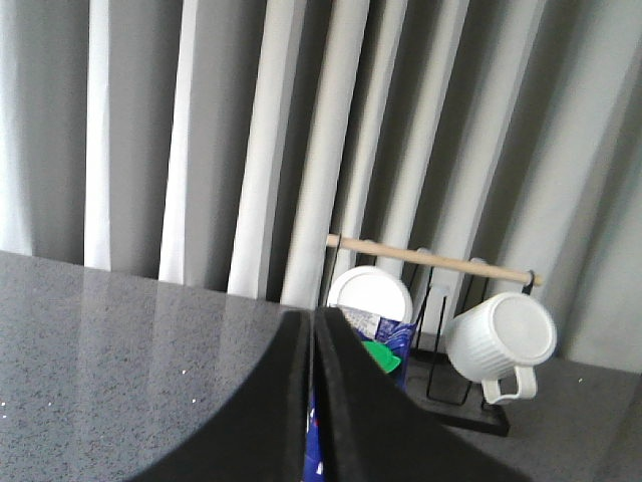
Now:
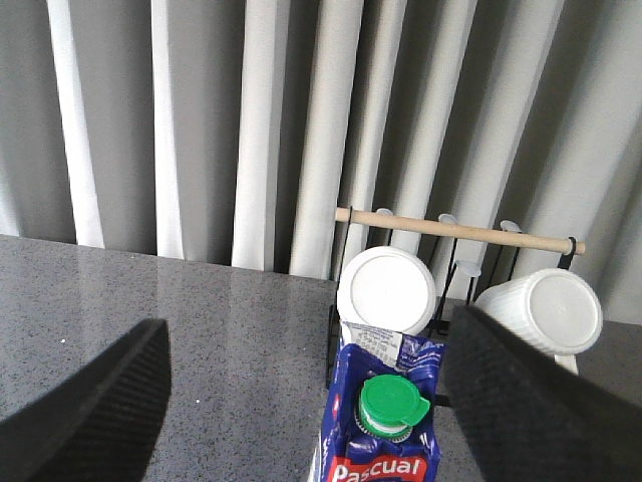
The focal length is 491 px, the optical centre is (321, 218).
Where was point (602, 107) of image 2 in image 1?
[559, 163]
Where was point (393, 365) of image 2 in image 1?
[372, 338]
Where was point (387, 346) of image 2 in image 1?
[367, 324]
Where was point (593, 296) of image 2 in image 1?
[548, 317]
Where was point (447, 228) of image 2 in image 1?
[424, 257]
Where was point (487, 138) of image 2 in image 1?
[461, 184]
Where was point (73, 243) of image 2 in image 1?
[81, 263]
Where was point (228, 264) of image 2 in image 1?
[224, 289]
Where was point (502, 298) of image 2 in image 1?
[471, 317]
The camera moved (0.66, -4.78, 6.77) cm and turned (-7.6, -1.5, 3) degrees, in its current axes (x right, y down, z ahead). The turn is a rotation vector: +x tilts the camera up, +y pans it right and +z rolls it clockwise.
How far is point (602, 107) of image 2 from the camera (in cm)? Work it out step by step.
Same point in image 1: (559, 163)
Lens distortion: small
Without the rotation = (559, 163) rotated by (7.6, 1.5, -3) degrees = (576, 81)
Parallax in x = 576 - 602 = -26 px
Pixels from centre = 576 - 321 = 255 px
Depth = (focal length * move right - pixels from centre * move ahead) / parallax = (491 * 0.66 - 255 * 6.77) / (-26) = (324.06 - 1726.35) / (-26) = -1402.29 / (-26) = 53.9 cm
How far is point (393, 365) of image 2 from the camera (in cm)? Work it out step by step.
Same point in image 1: (372, 338)
Lens distortion: small
Without the rotation = (372, 338) rotated by (7.6, 1.5, -3) degrees = (388, 268)
Parallax in y = 268 - 365 = -97 px
Pixels from centre = 268 - 218 = 50 px
Depth = (focal length * move down - pixels from centre * move ahead) / parallax = (491 * (-4.78) - 50 * 6.77) / (-97) = (-2346.98 - 338.5) / (-97) = -2685.48 / (-97) = 27.7 cm
